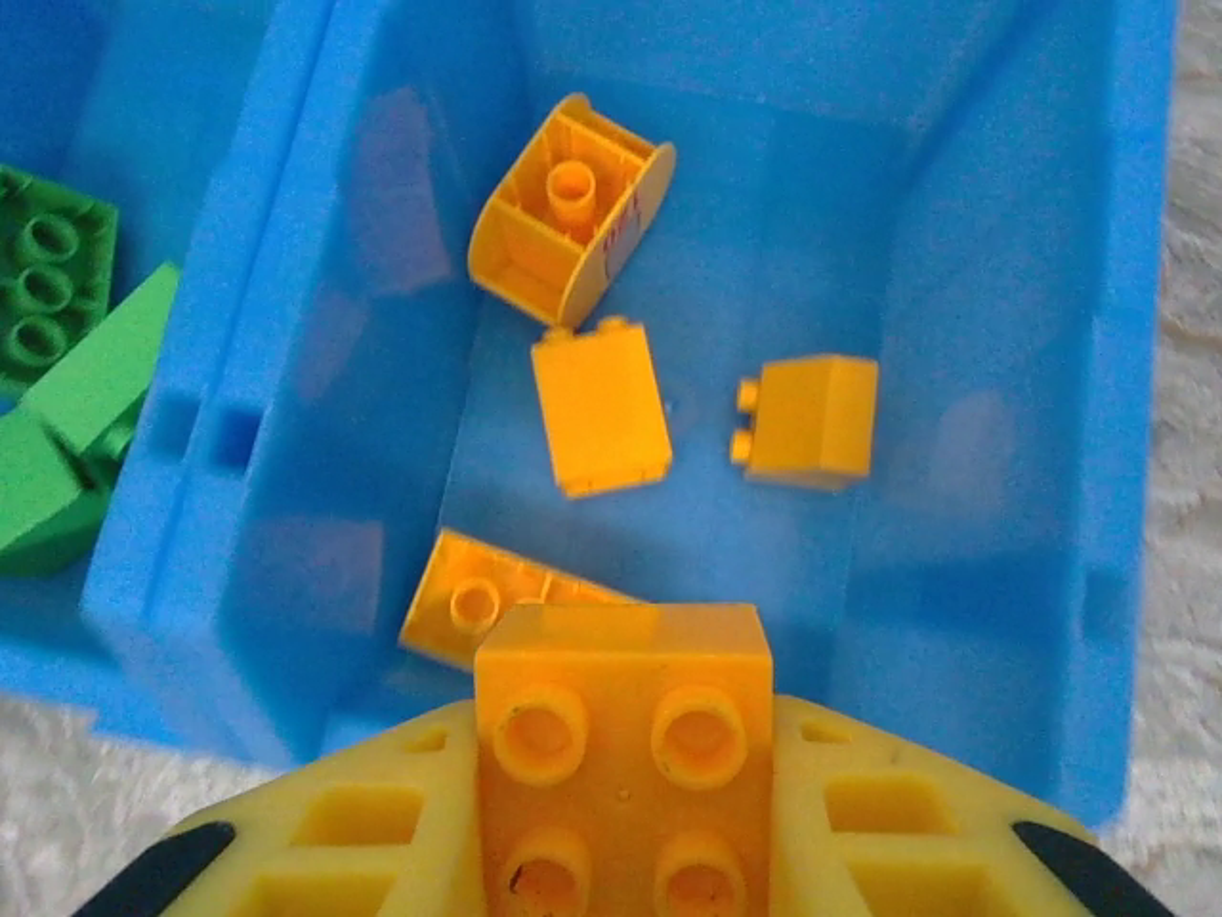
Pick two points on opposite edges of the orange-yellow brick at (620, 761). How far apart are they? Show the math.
Actual span ≈ 3.0 cm
Endpoints: (480, 761), (770, 761)
Span in the image = 770 - 480 = 290 px
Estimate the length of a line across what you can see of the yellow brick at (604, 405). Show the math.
Actual span ≈ 3.1 cm
Endpoints: (542, 417), (657, 395)
Span in the image = √((657 - 542)² + (417 - 395)²) = 117 px
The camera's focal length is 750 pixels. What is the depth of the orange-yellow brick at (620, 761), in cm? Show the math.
Distance from the camera = focal length · actual span / span in the image = 750 · 3.0 / 290 = 7.8 cm
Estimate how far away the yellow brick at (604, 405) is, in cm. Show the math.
Distance from the camera = focal length · actual span / span in the image = 750 · 3.1 / 117 = 19.9 cm
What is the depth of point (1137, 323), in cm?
12.3
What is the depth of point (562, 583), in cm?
20.1
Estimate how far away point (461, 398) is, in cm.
22.9
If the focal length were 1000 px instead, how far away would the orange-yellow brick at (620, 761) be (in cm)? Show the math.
Distance from the camera = focal length · actual span / span in the image = 1000 · 3.0 / 290 = 10.3 cm
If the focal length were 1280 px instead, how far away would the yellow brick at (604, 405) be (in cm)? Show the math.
Distance from the camera = focal length · actual span / span in the image = 1280 · 3.1 / 117 = 33.9 cm
